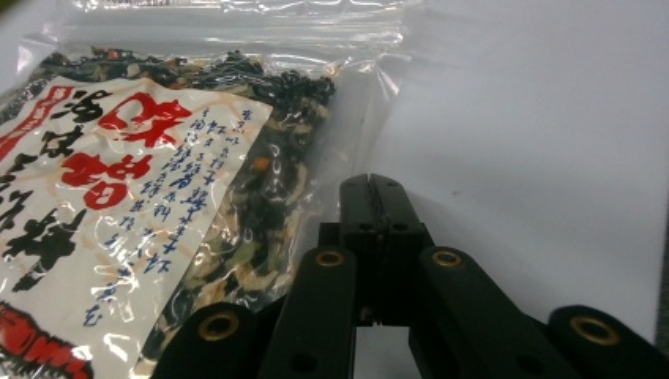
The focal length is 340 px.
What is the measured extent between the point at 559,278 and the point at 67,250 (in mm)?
133

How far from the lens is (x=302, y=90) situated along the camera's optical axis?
0.342 ft

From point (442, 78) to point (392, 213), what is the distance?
81mm

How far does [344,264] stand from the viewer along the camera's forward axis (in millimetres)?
70

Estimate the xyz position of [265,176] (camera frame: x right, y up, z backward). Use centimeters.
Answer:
(-1.7, 0.3, -8.7)

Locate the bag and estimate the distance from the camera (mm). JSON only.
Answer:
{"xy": [158, 213], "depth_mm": 93}

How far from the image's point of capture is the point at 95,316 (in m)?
0.078

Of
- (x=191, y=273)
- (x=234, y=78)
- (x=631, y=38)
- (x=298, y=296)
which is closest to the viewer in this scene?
(x=298, y=296)

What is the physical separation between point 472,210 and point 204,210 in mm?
81

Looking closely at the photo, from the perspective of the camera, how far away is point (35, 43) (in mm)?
193

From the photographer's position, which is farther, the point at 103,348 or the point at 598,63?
the point at 598,63

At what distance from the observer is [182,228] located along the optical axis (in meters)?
0.091

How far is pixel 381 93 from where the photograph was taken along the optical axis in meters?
0.124

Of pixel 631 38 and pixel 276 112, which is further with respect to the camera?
pixel 631 38

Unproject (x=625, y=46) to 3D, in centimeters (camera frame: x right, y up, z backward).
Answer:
(11.1, 5.4, -13.0)

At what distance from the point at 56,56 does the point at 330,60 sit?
0.128m

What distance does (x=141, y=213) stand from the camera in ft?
0.306

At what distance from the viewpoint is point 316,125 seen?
10.1 cm
